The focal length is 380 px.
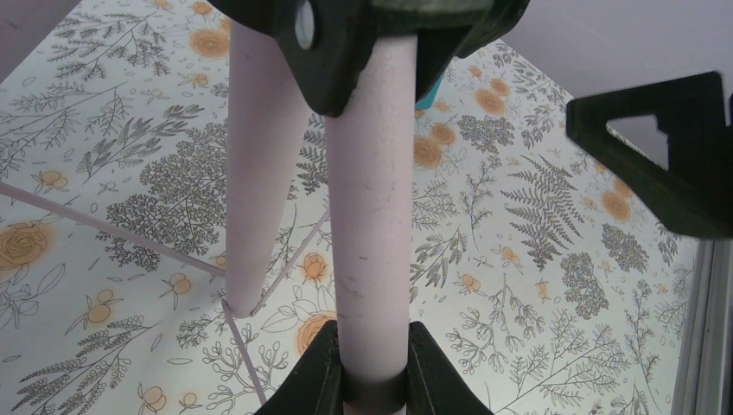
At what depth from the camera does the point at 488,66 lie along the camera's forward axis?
0.512 m

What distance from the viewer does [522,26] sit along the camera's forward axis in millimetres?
585

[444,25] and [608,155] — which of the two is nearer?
[444,25]

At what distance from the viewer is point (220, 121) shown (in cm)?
32.7

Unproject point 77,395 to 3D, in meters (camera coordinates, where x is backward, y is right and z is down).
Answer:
(-0.205, -0.161, 0.105)

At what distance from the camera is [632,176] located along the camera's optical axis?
0.135 m

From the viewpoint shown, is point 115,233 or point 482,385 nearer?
point 115,233

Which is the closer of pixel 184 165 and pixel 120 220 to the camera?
pixel 120 220

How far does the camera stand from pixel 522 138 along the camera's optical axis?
45.2 centimetres

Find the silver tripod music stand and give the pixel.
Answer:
(372, 216)

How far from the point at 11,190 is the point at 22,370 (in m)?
0.119

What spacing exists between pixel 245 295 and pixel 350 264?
0.558ft

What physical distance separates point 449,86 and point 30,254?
16.69 inches

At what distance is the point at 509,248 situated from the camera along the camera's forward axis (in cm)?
35.8

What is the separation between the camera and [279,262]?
0.280 metres

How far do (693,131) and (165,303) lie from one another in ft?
0.965

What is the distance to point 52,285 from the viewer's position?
0.227 m

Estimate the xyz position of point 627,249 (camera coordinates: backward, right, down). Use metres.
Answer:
(-0.412, 0.288, 0.048)
